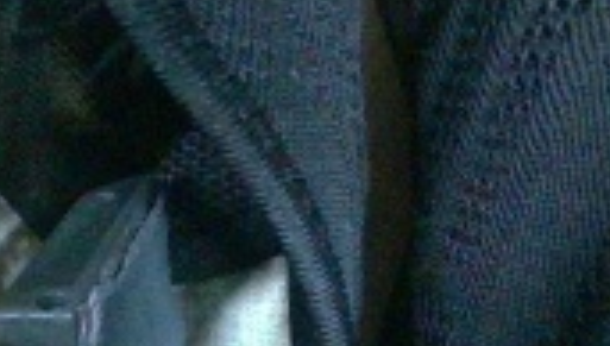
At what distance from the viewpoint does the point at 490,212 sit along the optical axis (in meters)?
0.093

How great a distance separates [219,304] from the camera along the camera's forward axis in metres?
0.133

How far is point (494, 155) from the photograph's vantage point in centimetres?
9.3

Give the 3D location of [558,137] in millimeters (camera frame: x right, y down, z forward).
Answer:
(27, -4, 84)

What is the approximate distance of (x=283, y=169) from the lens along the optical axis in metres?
0.066

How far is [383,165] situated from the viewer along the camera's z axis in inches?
5.89

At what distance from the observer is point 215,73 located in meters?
0.062

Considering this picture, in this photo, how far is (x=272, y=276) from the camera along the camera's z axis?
140 mm

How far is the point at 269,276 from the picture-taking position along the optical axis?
0.456 feet

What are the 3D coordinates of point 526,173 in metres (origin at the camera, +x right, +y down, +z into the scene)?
(0.025, 0.000, 0.088)

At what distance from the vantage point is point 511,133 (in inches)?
3.56

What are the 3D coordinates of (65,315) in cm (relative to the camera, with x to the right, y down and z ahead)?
(-2.2, 1.3, 6.9)
